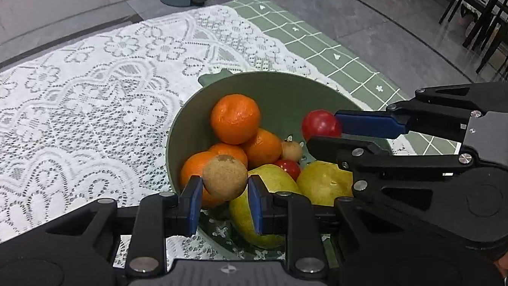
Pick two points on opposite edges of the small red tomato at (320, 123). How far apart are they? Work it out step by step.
Physical size: about 2.8 cm
Opposite edges: (301, 126), (339, 122)
Size in the image = sqrt((339 - 301)^2 + (126 - 122)^2) = 38 px
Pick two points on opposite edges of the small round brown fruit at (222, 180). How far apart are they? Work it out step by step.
Physical size: about 2.4 cm
Opposite edges: (213, 196), (235, 158)
Size in the image = sqrt((235 - 213)^2 + (196 - 158)^2) = 44 px
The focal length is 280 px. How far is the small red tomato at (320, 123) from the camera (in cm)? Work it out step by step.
Depth = focal length * physical size / size in the image = 280 * 2.8 / 38 = 20.6 cm
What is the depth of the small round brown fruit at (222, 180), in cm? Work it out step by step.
Depth = focal length * physical size / size in the image = 280 * 2.4 / 44 = 15.3 cm
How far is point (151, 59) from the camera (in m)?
0.41
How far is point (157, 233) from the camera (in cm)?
7.7
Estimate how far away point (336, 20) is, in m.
1.57
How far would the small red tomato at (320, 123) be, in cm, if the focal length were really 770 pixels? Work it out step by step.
Depth = focal length * physical size / size in the image = 770 * 2.8 / 38 = 56.7 cm
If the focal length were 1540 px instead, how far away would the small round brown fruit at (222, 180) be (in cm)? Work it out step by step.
Depth = focal length * physical size / size in the image = 1540 * 2.4 / 44 = 84.0 cm
